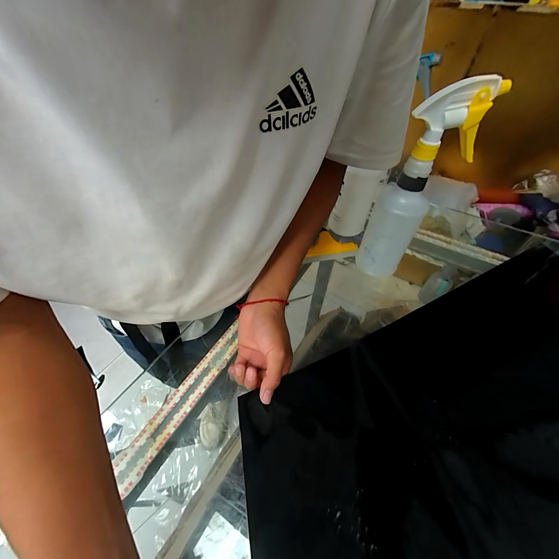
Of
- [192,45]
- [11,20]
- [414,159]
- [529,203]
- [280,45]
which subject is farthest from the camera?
[529,203]

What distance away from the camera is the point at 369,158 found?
0.311 metres

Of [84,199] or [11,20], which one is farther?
[84,199]

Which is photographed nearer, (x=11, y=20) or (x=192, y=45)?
(x=11, y=20)

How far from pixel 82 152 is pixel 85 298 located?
14.4cm

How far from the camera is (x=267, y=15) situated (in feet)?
0.497

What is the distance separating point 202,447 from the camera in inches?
41.79

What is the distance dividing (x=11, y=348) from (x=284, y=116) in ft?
0.960

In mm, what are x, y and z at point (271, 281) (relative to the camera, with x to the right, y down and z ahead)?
(-11, 2, 364)

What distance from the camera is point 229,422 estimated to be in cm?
111.1

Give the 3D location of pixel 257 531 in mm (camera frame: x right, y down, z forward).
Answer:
(-22, 253, 254)

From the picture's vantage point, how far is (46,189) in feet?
0.552

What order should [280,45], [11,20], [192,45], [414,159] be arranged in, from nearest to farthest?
[11,20] → [192,45] → [280,45] → [414,159]

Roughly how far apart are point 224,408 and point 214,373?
0.827m

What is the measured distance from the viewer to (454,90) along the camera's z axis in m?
0.310

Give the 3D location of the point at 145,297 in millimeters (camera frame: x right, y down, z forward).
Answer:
(-140, 18, 265)

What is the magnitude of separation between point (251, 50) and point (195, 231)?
13.2 centimetres

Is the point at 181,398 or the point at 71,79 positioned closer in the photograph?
the point at 71,79

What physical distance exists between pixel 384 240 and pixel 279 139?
1.022 ft

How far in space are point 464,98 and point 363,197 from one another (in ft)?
0.740

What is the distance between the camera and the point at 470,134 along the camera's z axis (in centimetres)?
33.8

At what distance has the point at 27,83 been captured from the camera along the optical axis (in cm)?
12.5

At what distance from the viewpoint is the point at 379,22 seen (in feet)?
0.621
